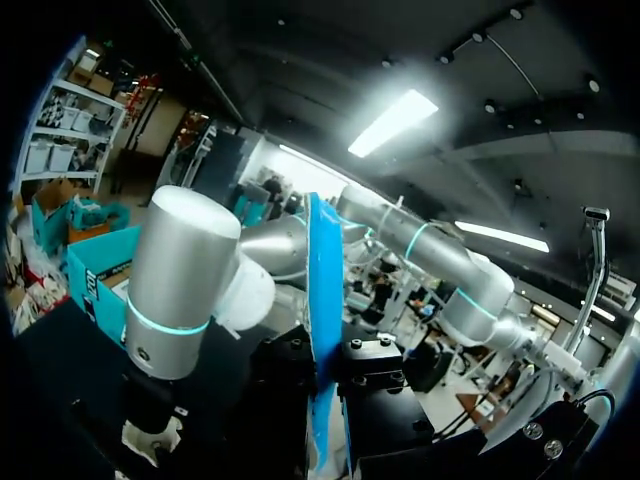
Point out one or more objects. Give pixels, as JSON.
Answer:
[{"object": "insole", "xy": [322, 300]}]

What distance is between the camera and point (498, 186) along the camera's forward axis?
250.1cm

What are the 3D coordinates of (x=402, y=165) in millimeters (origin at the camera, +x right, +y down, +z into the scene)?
(1455, -1542, 3643)

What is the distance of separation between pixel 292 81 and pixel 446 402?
516.8 cm

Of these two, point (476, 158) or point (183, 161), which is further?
point (183, 161)

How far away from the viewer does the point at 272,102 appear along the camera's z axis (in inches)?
144.76

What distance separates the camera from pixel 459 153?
91.00 inches

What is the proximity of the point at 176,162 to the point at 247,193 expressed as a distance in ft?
8.93

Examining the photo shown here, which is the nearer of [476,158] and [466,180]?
[476,158]

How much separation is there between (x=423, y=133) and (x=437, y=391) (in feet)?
11.56

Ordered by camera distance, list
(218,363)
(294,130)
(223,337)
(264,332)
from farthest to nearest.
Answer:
(294,130) → (264,332) → (223,337) → (218,363)

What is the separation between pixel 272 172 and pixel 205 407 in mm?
4675

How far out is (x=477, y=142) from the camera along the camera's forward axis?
1844 mm

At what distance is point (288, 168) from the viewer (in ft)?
14.90

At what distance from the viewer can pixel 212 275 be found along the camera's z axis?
15.0 centimetres

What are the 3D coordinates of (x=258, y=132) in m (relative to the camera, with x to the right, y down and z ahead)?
(-1.595, -2.697, 4.311)

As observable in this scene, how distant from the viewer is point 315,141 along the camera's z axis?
14.683ft

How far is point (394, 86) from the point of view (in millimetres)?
1973
